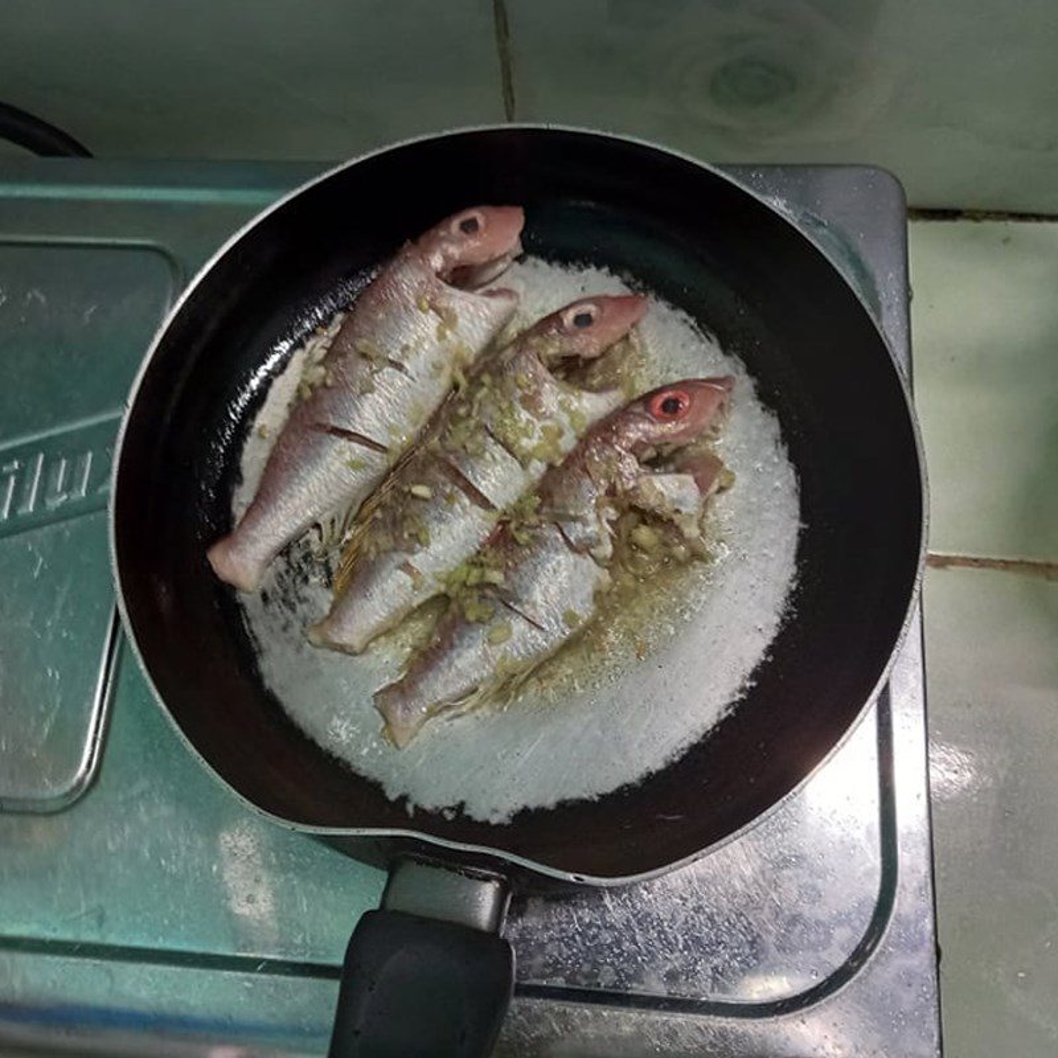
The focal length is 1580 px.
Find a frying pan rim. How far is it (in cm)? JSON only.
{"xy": [425, 836], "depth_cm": 46.7}
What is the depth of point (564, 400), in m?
0.566
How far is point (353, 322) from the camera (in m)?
0.571
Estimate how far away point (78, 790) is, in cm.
54.9
